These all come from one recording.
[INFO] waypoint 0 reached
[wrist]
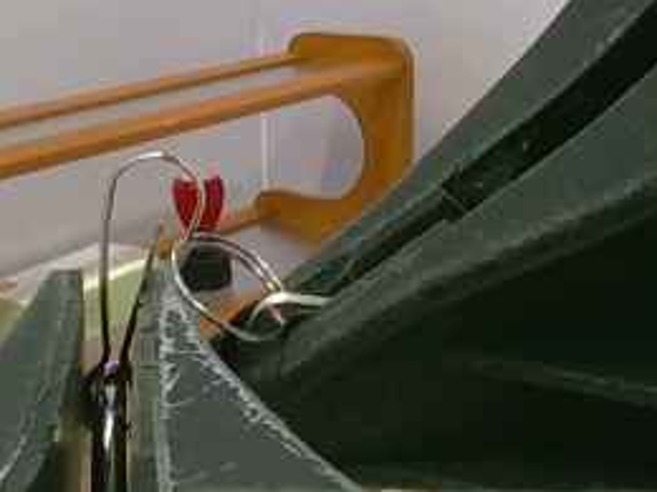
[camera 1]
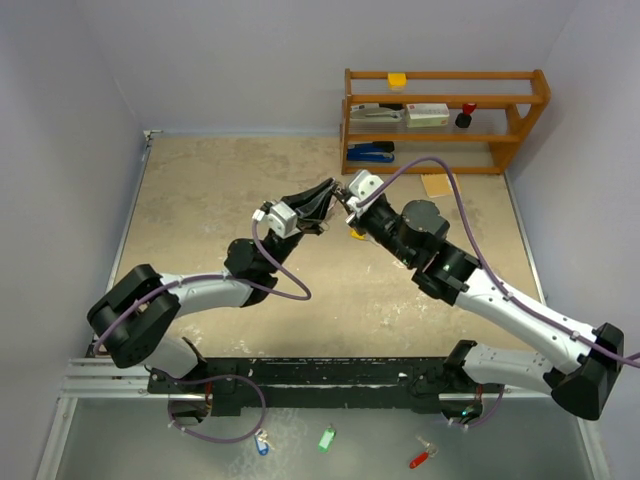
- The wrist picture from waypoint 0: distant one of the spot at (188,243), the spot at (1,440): The spot at (188,243).
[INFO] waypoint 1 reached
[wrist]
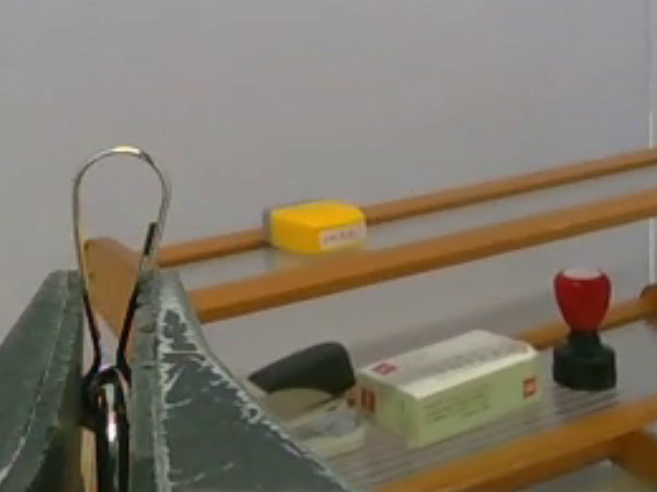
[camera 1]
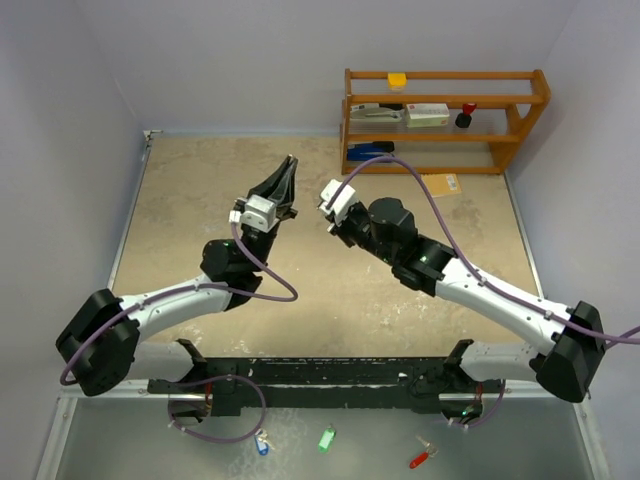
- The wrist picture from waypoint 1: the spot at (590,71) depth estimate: 85.7 centimeters.
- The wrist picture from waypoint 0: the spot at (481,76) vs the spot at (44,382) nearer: The spot at (44,382).
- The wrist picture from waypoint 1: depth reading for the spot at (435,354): 67.8 centimeters.
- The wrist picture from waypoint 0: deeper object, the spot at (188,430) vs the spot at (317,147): The spot at (317,147).
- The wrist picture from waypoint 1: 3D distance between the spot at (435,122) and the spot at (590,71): 16.3 centimeters.
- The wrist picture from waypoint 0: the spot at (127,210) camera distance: 78.5 centimeters.
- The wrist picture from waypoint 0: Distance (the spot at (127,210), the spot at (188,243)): 14.4 centimeters.
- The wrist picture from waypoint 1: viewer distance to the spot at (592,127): 86.9 centimeters.
